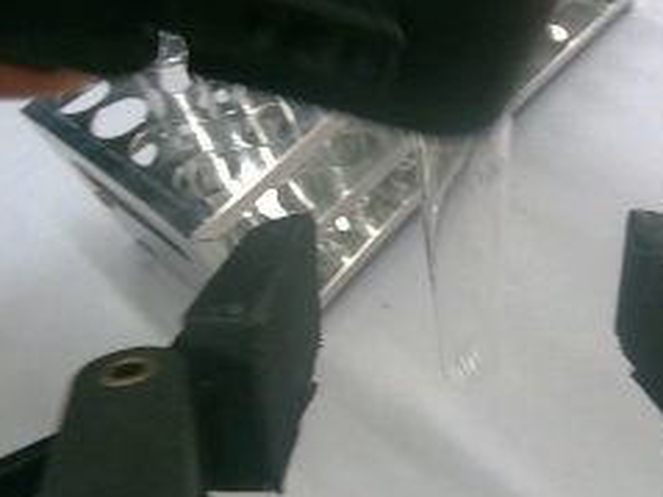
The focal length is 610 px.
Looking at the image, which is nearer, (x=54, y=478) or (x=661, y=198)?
(x=54, y=478)

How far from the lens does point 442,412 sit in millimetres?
190

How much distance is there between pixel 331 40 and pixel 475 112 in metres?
0.018

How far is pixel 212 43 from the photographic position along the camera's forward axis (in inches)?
2.68

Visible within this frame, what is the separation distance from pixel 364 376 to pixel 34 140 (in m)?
0.238

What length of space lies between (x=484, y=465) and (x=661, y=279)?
0.365ft

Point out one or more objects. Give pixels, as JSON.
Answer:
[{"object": "tube", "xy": [467, 270]}]

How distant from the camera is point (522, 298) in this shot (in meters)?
0.206

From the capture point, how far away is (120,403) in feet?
0.229

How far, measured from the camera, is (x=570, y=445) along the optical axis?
0.562ft

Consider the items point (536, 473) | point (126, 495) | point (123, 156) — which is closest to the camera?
point (126, 495)

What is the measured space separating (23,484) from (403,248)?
17.6 centimetres

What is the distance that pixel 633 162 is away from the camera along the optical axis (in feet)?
0.747

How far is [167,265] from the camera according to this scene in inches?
9.71

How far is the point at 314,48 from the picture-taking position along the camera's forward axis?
0.068 metres

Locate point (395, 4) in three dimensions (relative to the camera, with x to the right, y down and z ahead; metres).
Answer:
(0.007, -0.026, 0.064)

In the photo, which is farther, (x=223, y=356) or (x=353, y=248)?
(x=353, y=248)

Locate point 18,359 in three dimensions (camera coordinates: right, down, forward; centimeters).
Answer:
(-12.0, 4.4, 25.4)
